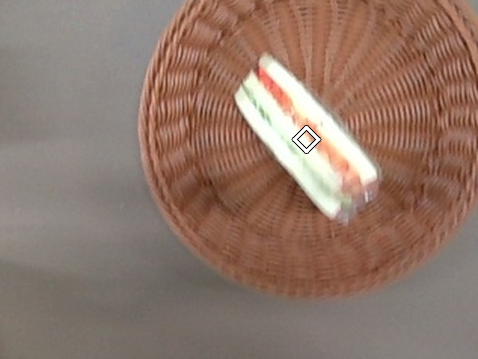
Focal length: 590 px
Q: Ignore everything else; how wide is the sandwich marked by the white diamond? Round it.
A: 5cm
